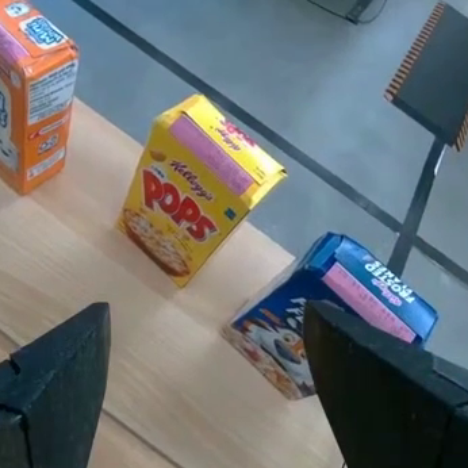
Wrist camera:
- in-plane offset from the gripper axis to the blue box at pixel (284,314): 5.8 cm right and 7.7 cm down
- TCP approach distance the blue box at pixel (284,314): 13.6 cm
